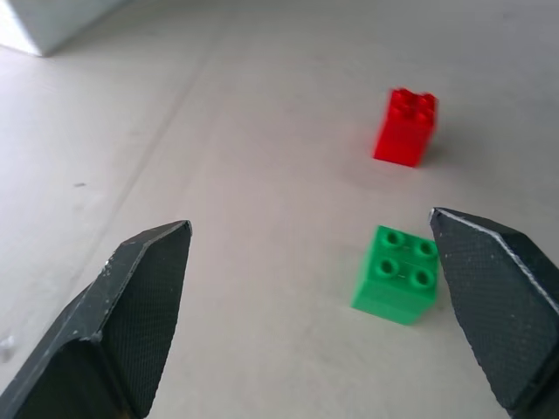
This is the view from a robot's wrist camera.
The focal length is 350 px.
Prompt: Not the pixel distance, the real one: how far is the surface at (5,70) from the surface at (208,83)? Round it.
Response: 18 cm

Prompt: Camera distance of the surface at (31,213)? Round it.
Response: 22 cm

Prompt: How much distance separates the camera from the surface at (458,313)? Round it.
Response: 9 cm

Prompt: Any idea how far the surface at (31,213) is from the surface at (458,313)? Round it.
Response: 25 cm

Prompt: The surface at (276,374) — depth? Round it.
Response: 16 cm

